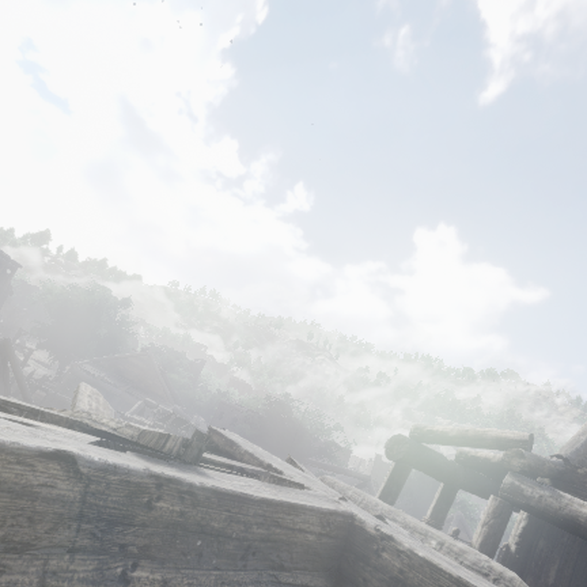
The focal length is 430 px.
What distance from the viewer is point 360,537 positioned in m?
3.28

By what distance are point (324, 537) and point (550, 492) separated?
244 inches

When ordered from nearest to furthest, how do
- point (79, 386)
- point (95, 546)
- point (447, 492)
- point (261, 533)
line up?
point (95, 546) → point (261, 533) → point (79, 386) → point (447, 492)

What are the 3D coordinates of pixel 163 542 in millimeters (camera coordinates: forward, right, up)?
(2306, -649, -1257)

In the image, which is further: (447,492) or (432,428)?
(447,492)

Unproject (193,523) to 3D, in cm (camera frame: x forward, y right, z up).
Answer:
(241, -52, -122)

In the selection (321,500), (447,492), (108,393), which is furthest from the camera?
(108,393)

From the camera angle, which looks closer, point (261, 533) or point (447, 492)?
point (261, 533)

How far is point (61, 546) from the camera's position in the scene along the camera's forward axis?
1986 millimetres

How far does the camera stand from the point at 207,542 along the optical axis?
248cm

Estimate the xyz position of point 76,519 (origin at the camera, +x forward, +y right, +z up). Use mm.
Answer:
(2013, -946, -990)

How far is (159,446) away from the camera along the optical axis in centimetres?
263

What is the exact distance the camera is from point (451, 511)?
4261 centimetres

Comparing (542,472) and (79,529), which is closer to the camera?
(79,529)

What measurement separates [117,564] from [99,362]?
139 ft

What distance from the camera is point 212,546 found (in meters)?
2.51

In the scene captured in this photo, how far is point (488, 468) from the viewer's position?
422 inches

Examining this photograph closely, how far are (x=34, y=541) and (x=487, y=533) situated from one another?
802 centimetres

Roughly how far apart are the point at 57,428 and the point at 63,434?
61 millimetres

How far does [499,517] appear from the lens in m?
7.78

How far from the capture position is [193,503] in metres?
2.39

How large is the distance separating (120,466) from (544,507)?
7.77 metres

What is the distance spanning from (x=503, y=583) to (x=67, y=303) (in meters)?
52.3
